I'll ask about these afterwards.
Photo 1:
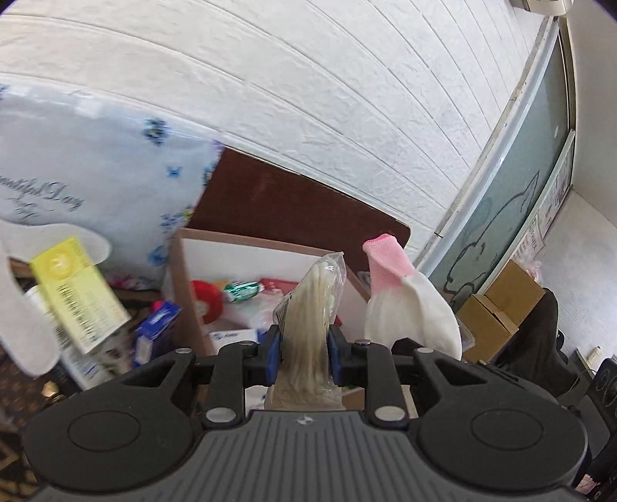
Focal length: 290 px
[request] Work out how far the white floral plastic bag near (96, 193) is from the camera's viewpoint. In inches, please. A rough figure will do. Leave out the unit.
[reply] 11
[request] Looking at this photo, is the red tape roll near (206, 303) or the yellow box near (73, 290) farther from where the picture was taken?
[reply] red tape roll
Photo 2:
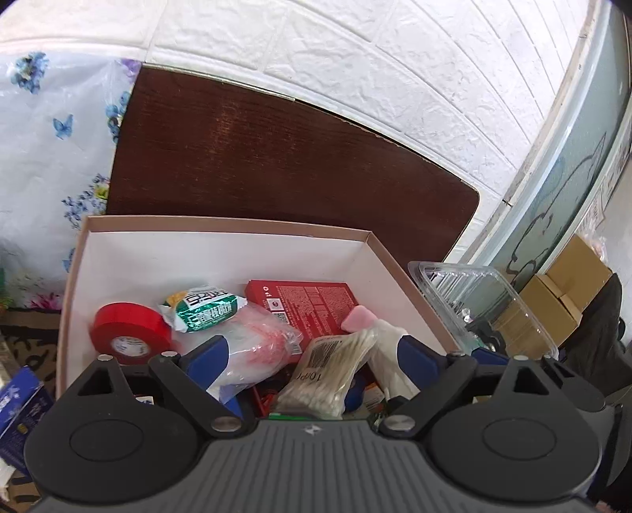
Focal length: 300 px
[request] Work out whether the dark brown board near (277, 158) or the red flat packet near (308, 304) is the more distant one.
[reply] red flat packet
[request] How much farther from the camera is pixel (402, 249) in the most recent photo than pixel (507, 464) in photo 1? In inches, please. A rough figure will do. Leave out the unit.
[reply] 15
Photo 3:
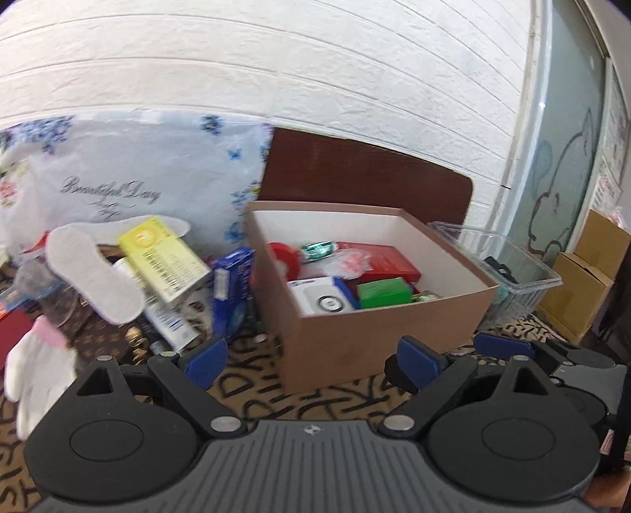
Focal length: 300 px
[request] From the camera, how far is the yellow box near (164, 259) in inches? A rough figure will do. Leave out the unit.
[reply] 13
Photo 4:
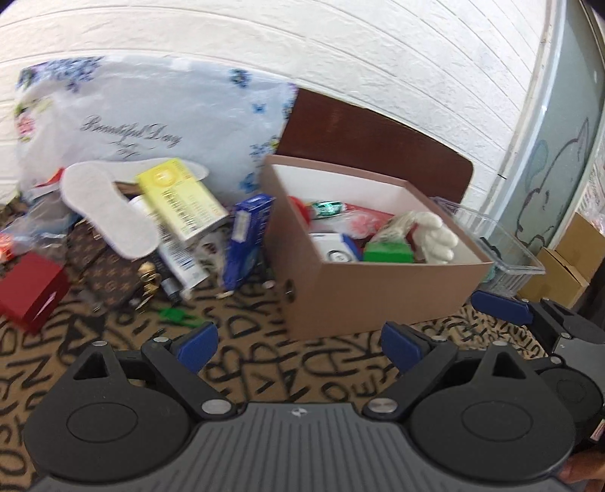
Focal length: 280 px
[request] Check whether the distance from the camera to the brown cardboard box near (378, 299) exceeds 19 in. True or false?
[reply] False
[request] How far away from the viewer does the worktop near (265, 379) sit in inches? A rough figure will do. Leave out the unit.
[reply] 10
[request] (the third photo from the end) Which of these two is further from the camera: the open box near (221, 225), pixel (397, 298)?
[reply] pixel (397, 298)
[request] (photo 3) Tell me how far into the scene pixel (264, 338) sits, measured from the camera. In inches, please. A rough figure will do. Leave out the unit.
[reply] 14
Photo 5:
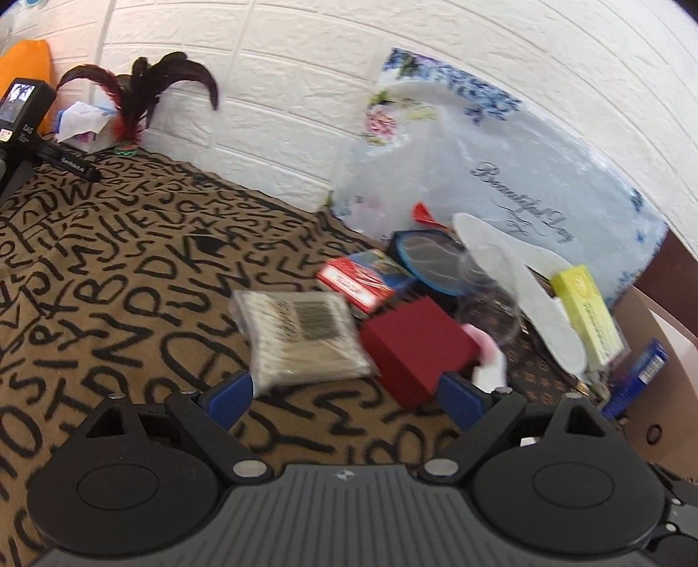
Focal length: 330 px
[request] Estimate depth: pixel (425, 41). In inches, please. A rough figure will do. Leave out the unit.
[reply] 12
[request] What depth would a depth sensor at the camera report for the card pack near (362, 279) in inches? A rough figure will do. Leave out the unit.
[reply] 11
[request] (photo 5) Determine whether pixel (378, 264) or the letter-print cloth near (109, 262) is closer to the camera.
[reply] letter-print cloth near (109, 262)
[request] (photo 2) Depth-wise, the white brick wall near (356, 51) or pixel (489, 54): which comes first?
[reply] white brick wall near (356, 51)
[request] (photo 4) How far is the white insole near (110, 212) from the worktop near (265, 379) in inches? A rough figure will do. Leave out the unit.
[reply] 10
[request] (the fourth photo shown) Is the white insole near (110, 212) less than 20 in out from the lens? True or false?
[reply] True
